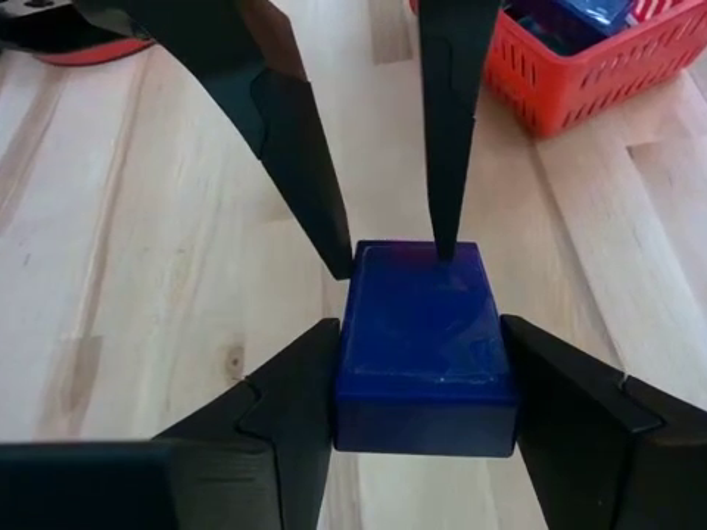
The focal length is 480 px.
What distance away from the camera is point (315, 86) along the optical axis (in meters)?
0.270

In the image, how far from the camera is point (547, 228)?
0.650ft

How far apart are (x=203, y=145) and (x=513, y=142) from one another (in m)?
0.161

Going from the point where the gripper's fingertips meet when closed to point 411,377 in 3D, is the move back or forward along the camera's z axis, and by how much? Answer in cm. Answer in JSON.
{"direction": "back", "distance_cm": 2.1}

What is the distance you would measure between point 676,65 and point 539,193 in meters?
0.092

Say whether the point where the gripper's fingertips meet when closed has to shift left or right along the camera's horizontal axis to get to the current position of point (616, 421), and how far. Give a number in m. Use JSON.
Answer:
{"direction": "right", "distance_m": 0.016}

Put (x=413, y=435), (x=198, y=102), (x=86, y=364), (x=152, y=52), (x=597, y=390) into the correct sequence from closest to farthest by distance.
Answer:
(x=597, y=390)
(x=413, y=435)
(x=86, y=364)
(x=198, y=102)
(x=152, y=52)

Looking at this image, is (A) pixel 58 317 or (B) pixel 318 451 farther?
(A) pixel 58 317

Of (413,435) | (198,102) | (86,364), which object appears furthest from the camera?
(198,102)

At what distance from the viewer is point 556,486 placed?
77mm

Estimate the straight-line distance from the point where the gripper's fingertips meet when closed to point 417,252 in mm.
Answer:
26

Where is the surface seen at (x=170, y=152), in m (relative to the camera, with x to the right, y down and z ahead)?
(-0.098, -0.061, 0.265)

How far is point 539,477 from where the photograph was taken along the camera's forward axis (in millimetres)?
83

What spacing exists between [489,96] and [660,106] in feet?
0.263

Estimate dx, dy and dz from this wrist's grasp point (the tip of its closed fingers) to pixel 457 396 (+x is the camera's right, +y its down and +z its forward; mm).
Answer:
(1, 6, -25)

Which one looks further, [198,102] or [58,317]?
[198,102]

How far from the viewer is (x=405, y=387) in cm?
8.5

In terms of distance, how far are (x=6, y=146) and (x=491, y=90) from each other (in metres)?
0.280

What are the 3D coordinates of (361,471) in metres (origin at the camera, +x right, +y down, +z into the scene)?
(0.003, 0.072, 0.167)

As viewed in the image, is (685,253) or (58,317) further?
(58,317)

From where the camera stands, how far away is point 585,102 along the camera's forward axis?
203 millimetres

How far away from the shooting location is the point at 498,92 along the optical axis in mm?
235

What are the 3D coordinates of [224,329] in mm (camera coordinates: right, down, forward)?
(-54, 27, 205)

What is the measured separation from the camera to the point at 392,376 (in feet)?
0.288

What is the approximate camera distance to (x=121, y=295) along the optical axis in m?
0.224

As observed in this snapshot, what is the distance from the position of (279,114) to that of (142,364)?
14.3 cm
